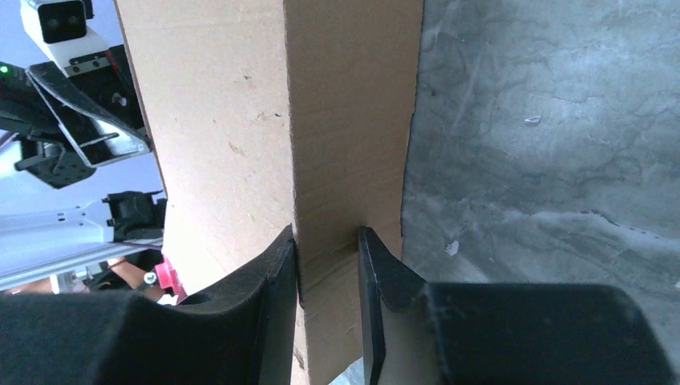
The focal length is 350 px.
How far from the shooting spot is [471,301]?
0.108ft

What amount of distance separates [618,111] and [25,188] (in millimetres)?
593

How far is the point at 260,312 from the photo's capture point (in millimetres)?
72

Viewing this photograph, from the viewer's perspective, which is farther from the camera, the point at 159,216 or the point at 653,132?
the point at 159,216

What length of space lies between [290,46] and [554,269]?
0.107m

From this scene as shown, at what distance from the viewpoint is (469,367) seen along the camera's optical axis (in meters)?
0.030

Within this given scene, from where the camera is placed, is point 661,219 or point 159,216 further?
point 159,216

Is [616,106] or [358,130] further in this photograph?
[358,130]

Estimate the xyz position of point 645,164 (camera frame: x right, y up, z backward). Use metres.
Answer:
(0.074, 0.007, -0.085)

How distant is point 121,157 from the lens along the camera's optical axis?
34.0 centimetres

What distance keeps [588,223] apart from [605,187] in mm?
12

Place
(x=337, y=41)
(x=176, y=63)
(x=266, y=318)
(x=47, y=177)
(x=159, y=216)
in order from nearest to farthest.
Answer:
(x=266, y=318)
(x=337, y=41)
(x=176, y=63)
(x=47, y=177)
(x=159, y=216)

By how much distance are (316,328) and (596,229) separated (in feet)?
0.362

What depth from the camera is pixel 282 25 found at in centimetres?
9.9

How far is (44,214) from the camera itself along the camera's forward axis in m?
0.543

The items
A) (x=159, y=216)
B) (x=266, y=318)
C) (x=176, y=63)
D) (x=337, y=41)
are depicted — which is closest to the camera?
(x=266, y=318)

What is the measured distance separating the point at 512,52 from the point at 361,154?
6.1 centimetres

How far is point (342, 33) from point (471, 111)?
0.170 ft

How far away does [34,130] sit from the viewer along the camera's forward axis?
39.2cm

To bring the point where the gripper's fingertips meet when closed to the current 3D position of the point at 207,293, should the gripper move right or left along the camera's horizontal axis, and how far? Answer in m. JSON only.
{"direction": "left", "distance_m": 0.025}

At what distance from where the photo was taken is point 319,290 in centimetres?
14.3

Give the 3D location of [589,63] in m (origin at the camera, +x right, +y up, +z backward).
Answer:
(0.063, 0.033, -0.090)

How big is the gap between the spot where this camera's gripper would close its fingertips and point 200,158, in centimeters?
11.5

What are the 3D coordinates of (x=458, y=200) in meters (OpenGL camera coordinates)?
(0.044, -0.004, -0.137)

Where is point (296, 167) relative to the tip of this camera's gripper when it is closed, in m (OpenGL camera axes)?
(-0.011, 0.027, 0.033)

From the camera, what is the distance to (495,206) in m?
0.123

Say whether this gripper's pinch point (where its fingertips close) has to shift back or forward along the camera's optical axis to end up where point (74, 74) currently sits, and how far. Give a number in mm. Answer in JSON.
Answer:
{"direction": "forward", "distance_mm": 189}
